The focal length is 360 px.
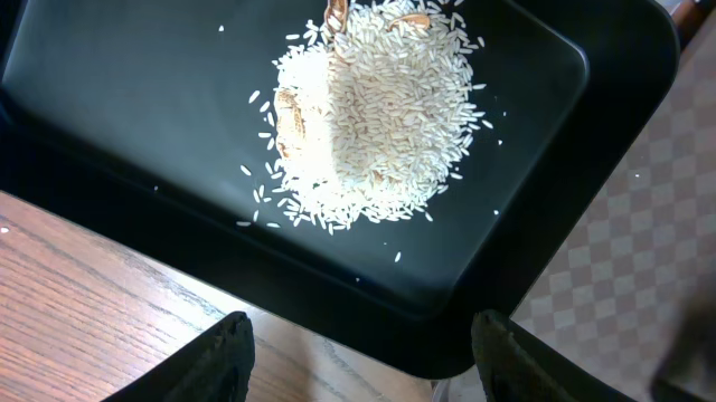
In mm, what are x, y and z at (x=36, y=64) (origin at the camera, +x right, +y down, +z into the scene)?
(-151, -64, 168)

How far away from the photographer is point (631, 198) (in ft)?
0.650

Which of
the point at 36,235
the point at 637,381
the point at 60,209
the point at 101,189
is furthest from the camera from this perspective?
the point at 637,381

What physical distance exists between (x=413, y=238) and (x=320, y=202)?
0.054m

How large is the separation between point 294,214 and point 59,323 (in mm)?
148

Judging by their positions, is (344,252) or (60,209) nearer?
(60,209)

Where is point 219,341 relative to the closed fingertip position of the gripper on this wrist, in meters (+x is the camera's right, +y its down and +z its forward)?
(-0.028, -0.005, -0.020)

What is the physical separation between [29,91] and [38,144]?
25 millimetres

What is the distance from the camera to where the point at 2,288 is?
195 mm

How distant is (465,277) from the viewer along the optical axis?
0.203m

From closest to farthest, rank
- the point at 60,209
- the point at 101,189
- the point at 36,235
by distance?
the point at 60,209 < the point at 101,189 < the point at 36,235

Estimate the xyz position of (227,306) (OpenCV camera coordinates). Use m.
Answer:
(-0.075, 0.059, 0.205)

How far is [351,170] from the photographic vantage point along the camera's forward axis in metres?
0.183

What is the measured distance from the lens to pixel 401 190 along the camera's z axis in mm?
188

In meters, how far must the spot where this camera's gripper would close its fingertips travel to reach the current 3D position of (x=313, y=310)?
0.081

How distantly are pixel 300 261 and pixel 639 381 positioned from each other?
0.744ft

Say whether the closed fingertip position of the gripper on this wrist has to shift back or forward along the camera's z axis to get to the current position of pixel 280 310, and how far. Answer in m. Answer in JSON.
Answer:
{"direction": "forward", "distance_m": 0.064}

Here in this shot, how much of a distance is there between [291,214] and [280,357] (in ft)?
0.295

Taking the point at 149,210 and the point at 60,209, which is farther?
the point at 149,210

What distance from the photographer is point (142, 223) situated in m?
0.163

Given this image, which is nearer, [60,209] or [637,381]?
[60,209]

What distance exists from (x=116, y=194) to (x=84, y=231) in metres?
0.040

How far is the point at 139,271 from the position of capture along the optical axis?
19.7cm

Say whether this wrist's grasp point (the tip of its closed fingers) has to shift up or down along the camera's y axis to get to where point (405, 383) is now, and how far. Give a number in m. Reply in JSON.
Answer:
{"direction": "down", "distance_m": 0.078}

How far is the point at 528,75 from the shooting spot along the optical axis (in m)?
0.180

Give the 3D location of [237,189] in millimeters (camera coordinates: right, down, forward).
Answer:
(-63, -7, 186)

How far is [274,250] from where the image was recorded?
194mm
